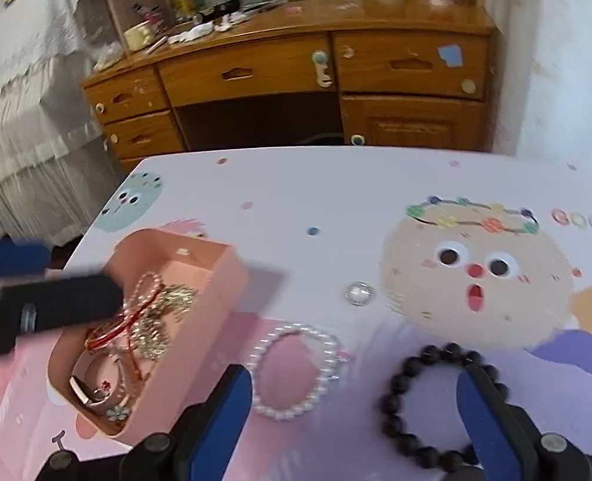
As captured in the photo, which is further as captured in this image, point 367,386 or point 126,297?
point 126,297

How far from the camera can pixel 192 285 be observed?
1.082 ft

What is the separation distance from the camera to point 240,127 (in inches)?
46.98

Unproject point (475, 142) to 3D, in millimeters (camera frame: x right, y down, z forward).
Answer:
(416, -243, 763)

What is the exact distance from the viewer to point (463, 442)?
18.6 centimetres

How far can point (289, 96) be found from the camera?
3.244 ft

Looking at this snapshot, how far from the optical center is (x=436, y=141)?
0.80 m

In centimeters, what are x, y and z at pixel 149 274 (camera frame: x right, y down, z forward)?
(-15.2, 3.2, 35.0)

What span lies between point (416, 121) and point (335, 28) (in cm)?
28.6

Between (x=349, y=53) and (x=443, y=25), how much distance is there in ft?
0.70

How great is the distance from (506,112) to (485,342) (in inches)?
19.56

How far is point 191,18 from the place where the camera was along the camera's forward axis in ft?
3.83

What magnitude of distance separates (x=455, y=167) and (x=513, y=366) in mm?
234

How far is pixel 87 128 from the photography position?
111.2cm

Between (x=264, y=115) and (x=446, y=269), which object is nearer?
(x=446, y=269)

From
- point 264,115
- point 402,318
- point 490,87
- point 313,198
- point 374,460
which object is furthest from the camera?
point 264,115

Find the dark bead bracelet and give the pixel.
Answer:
(435, 405)

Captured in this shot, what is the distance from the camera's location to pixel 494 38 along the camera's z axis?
1.883ft
